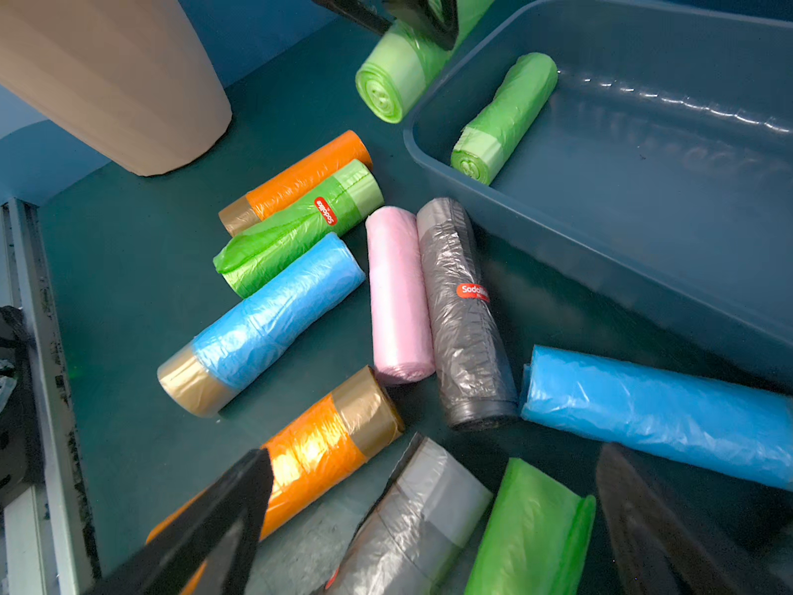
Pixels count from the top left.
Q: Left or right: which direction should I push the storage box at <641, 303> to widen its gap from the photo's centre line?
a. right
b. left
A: a
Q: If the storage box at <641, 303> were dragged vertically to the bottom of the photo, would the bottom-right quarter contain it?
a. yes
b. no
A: a
